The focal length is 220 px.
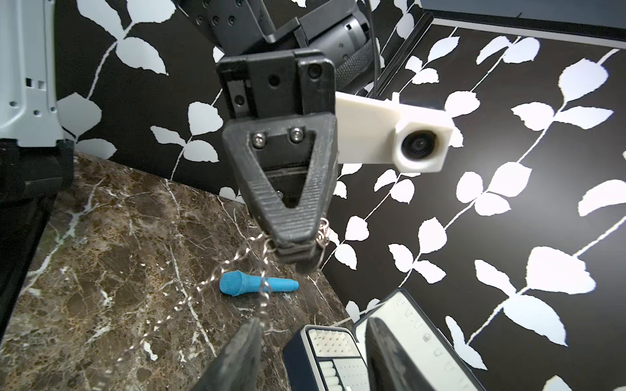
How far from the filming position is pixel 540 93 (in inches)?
22.62

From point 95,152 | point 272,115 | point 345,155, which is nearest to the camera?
point 272,115

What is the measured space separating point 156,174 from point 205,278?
1.234ft

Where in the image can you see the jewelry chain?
(263, 299)

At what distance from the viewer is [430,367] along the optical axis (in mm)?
429

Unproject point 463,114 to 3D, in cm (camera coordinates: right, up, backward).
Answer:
(47.8, 25.0, -68.0)

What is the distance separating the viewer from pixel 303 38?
0.167m

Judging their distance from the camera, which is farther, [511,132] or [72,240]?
[511,132]

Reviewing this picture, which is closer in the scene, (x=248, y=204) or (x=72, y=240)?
(x=248, y=204)

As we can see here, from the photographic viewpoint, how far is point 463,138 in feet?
2.178

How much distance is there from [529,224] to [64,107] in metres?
1.098

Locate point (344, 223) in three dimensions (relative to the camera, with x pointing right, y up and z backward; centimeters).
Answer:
(13.4, -8.0, -84.5)

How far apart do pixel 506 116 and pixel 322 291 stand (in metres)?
0.719

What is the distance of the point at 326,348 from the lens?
43.2 cm

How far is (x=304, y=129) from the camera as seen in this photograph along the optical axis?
0.377ft

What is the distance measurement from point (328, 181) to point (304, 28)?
13.3 cm

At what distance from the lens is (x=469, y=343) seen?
531 mm

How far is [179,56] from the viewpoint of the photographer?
0.534 metres
